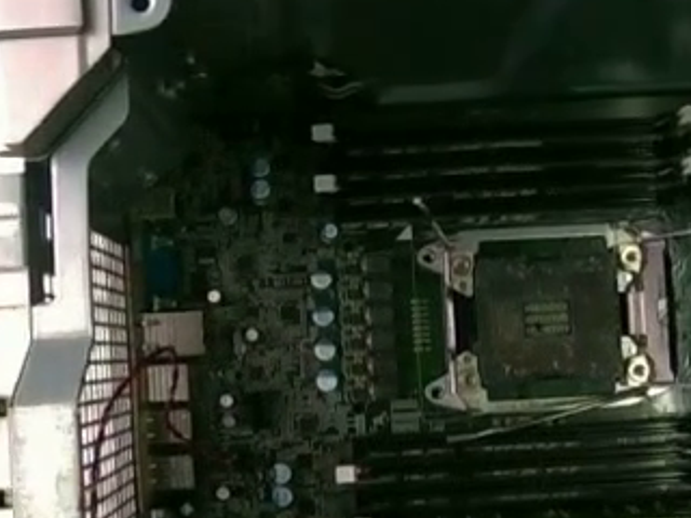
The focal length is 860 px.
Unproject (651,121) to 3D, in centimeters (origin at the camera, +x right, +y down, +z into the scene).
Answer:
(12.5, -5.6, 35.7)

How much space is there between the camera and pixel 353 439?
343 mm

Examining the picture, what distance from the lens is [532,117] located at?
35.8 cm

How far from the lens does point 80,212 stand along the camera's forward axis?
0.715ft

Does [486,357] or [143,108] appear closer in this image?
[143,108]

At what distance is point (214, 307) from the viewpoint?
0.349 m

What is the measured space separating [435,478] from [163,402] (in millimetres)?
113

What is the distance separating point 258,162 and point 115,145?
0.399 ft

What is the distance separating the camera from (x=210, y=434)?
34.1 cm

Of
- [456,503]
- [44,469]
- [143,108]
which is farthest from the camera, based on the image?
[456,503]

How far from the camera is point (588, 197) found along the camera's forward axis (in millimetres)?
356

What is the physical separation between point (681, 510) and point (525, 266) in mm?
115

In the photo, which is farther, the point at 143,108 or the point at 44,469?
the point at 143,108

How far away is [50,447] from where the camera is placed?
0.196m

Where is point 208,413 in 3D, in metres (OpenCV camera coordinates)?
(-0.055, 0.063, 0.343)

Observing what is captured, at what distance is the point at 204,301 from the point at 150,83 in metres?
0.124

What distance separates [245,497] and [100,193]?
0.161 meters

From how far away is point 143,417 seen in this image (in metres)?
0.322

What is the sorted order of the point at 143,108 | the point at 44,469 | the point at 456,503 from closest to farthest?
the point at 44,469 → the point at 143,108 → the point at 456,503

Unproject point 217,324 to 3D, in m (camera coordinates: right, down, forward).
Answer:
(-0.052, 0.027, 0.348)

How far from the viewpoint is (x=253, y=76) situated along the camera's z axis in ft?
1.016

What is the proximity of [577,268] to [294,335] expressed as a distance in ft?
0.389

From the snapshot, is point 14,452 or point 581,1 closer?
point 14,452
